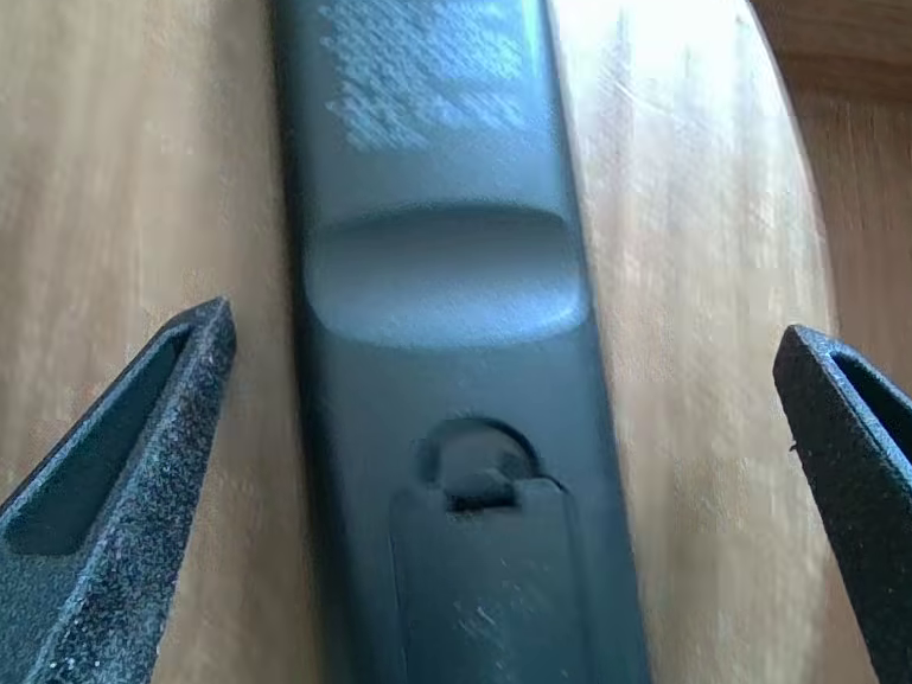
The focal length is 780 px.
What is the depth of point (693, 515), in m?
0.130
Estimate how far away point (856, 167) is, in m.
0.259
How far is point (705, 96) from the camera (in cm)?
14.1
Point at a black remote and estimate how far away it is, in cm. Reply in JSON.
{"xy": [490, 675], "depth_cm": 9.9}
